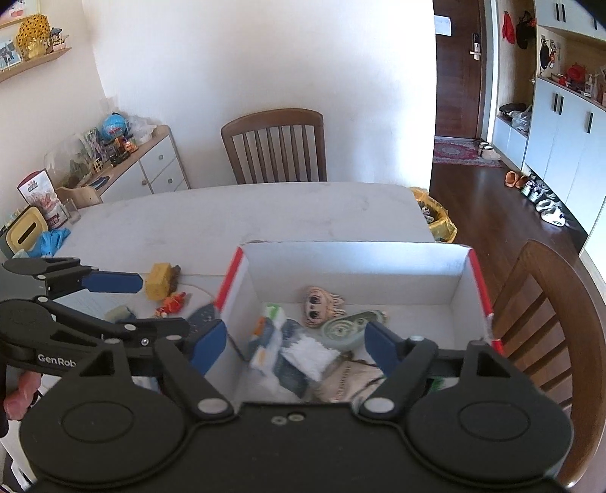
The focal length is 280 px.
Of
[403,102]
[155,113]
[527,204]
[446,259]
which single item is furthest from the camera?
[527,204]

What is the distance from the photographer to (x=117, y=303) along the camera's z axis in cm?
45.0

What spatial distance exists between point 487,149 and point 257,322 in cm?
281.0

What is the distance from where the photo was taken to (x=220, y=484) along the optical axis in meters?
0.035

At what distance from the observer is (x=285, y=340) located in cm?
29.8

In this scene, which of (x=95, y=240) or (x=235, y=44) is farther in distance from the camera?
(x=235, y=44)

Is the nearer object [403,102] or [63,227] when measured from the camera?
[63,227]

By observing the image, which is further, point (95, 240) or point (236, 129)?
point (236, 129)

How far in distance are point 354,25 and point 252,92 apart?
54.3 cm

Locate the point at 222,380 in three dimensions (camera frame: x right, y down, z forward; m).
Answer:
(-0.081, 0.129, 0.278)

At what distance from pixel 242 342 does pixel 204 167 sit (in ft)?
4.189

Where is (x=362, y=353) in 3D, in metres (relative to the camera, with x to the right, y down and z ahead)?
(0.078, 0.113, 0.322)

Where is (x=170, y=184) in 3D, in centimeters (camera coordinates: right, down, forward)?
(-63.6, -37.5, 127.6)

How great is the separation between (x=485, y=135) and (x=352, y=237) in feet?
9.393

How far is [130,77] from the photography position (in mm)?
1014

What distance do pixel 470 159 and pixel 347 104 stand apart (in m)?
1.775

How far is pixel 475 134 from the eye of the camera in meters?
2.410

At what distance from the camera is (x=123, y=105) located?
1.122 meters

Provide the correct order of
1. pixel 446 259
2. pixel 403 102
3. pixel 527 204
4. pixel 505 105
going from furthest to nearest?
pixel 505 105 → pixel 527 204 → pixel 403 102 → pixel 446 259

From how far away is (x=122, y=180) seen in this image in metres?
0.932

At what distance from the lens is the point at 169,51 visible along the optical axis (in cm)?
93.5

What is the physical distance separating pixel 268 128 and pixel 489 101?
7.932 ft

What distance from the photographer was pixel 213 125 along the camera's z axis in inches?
47.87
